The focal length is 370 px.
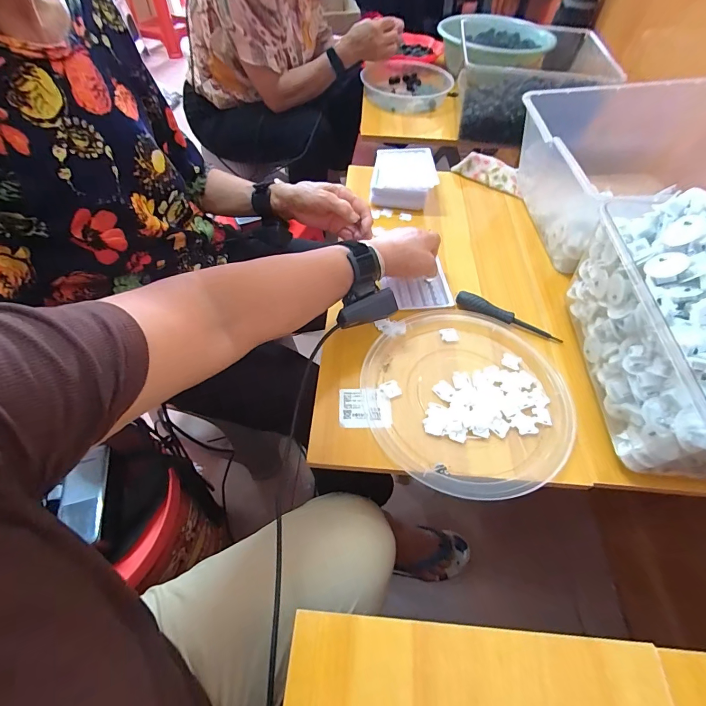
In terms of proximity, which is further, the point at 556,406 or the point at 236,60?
the point at 236,60

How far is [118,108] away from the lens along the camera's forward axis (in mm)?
409

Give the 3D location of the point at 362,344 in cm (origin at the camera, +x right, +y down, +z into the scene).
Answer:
(1.2, -1.2, 48.8)

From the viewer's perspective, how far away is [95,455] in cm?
49.8

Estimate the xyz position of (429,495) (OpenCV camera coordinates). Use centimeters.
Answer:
(17.8, 33.1, 85.9)

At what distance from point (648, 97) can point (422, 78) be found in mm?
597

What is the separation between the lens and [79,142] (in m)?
0.367

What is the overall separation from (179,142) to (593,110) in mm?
687

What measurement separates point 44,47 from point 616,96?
0.780 m

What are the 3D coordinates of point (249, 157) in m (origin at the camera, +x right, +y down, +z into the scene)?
(-0.324, -0.612, 1.157)

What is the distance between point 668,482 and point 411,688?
1.055 ft

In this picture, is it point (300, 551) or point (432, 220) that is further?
point (432, 220)

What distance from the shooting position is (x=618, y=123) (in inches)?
25.30

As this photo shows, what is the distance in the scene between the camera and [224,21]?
0.852 metres

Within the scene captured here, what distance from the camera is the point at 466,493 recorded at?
1.191 ft

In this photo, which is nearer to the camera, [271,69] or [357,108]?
[271,69]

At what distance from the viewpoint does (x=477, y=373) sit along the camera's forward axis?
44.8cm

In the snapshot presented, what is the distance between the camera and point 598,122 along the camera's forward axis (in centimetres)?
64.9

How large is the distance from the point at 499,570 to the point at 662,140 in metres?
0.828

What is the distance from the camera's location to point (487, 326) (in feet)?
1.605

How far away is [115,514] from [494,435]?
1.636ft

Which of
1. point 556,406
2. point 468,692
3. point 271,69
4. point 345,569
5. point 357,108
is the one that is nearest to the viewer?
point 468,692

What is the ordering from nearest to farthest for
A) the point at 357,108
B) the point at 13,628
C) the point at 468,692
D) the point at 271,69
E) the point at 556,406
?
the point at 13,628 < the point at 468,692 < the point at 556,406 < the point at 271,69 < the point at 357,108
